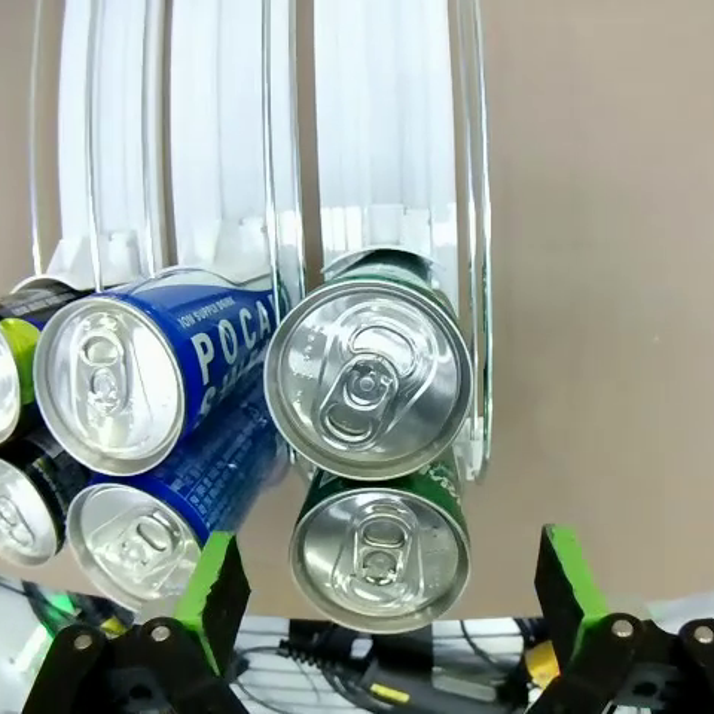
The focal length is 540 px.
Would you mind estimating how wide the green can at (378,551) is?

Around 4.9 cm, I'd say.

